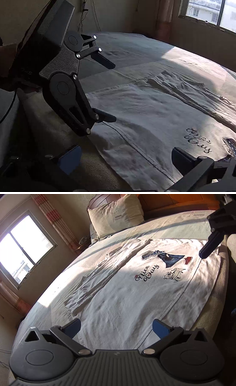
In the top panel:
The folded sleeve at [216, 110] has a depth from the camera of 42.4 centimetres.
In this image, the depth of the surface at [169, 15] is roughly 235.7 centimetres.
Between the bed at [132, 50] and the surface at [197, 78], the one that comes first in depth is the surface at [197, 78].
The depth of the surface at [104, 33] is 143.4 centimetres.
The bed at [132, 50] and the folded sleeve at [216, 110] are 60.8 centimetres apart.
The depth of the surface at [123, 51] exceeds that of the surface at [138, 189] by 66.2 centimetres.
Relative to the camera, the surface at [179, 133] sits at a depth of 30.9 centimetres.
